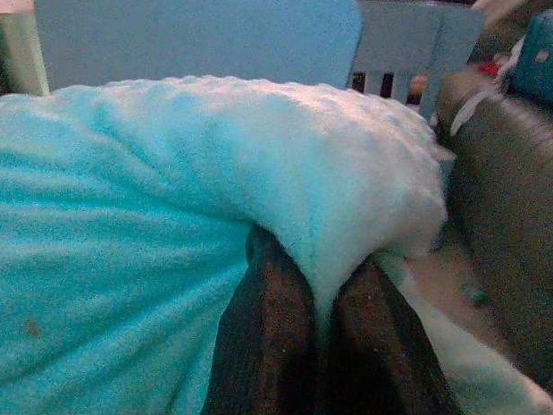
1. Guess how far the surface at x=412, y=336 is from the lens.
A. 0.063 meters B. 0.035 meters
A
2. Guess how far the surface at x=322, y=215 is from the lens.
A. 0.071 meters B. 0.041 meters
A
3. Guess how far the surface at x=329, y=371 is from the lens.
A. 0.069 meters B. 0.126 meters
A
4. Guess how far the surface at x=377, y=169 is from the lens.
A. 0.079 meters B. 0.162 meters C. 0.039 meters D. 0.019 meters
A
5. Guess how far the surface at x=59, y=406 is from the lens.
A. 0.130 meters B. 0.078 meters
B
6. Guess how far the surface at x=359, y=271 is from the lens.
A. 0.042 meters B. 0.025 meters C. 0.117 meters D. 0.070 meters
D
